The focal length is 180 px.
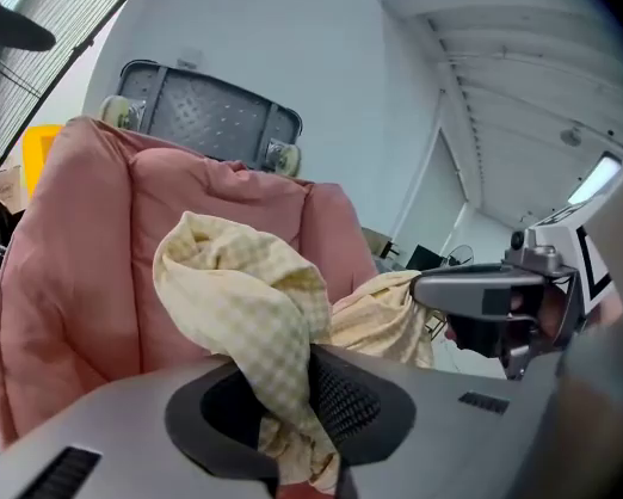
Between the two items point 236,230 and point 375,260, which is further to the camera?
point 375,260

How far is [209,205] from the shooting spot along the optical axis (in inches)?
10.31

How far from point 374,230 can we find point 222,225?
5.539ft

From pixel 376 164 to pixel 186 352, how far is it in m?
1.506

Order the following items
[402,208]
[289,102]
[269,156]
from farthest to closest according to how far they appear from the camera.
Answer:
1. [402,208]
2. [289,102]
3. [269,156]

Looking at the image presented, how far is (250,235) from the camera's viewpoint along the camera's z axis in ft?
0.329

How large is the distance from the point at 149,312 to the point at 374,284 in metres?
0.317

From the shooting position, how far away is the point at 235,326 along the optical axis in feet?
0.231

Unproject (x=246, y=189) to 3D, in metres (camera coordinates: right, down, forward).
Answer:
(-0.115, -0.111, 0.305)

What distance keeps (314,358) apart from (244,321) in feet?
0.149

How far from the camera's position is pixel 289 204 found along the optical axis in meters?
0.397

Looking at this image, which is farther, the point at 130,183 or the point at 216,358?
the point at 130,183

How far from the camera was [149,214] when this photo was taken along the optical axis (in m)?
0.204

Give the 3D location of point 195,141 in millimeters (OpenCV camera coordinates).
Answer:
(-364, -361, 466)

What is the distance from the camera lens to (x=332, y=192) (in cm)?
49.3

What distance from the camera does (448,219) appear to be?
337.2 centimetres

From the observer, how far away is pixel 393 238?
6.233 ft

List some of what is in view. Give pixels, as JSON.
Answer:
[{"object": "pink seat", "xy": [84, 278]}]
